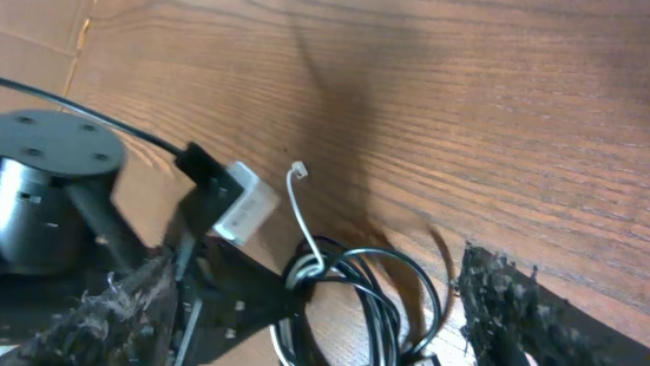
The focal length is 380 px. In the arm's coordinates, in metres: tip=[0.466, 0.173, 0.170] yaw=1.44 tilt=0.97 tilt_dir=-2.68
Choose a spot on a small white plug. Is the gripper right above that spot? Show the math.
Small white plug: pixel (300, 169)
Where the gripper would land: (496, 290)
Error right in the image ~ -0.147 m
Error up in the image ~ 0.100 m
Image right, in the arm's axes = (cos(yaw), sin(yaw)) = (cos(1.44), sin(1.44)) = (0.130, 0.991)
Image up, in the arm's axes = (-sin(yaw), cos(yaw)) = (-0.991, 0.130)
Move = error right * image right + error up * image up = -0.147 * (0.130, 0.991) + 0.100 * (-0.991, 0.130) = (-0.118, -0.133) m
New position = tip + move = (0.466, 0.173) + (-0.118, -0.133) = (0.348, 0.040) m
Length of the move = sqrt((-0.118)**2 + (-0.133)**2) = 0.178 m
Lined up (within 0.02 m)? 0.178 >= 0.02, so no
